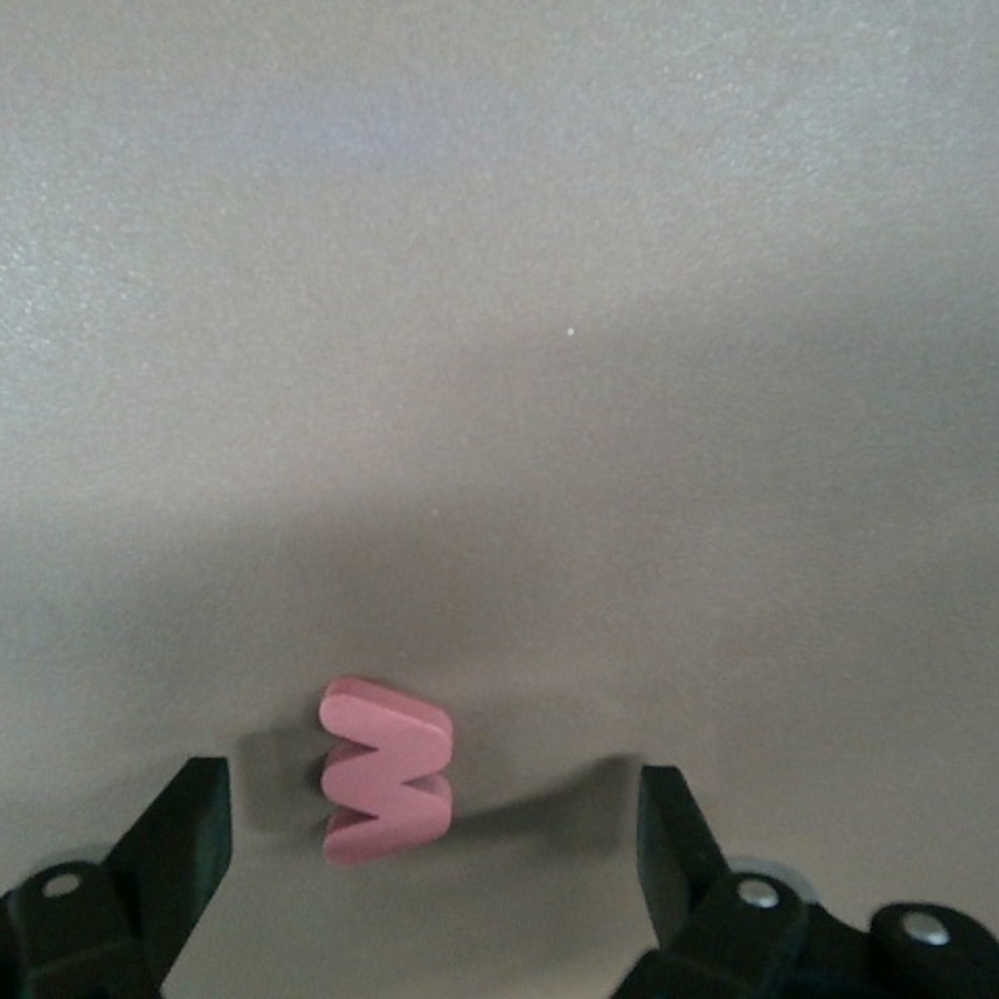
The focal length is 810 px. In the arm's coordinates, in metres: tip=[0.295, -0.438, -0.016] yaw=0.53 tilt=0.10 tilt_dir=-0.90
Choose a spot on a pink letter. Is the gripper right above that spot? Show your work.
Pink letter: at (383, 769)
Spot straight below the gripper: (434, 813)
Offset right in the image ≈ -0.007 m
Offset up in the image ≈ 0.017 m
Image right, in the arm's axes = (cos(yaw), sin(yaw)) = (cos(0.53), sin(0.53)) = (0.863, 0.506)
Image up, in the arm's axes = (-sin(yaw), cos(yaw)) = (-0.506, 0.863)
Move = offset right · image right + offset up · image up = -0.007 · (0.863, 0.506) + 0.017 · (-0.506, 0.863) = (-0.015, 0.011) m
Target = tip + move = (0.295, -0.438) + (-0.015, 0.011) = (0.280, -0.427) m
Distance to move = √((-0.015)² + 0.011²) = 0.019 m
Lined up (within 0.02 m)? 0.019 < 0.02, so yes
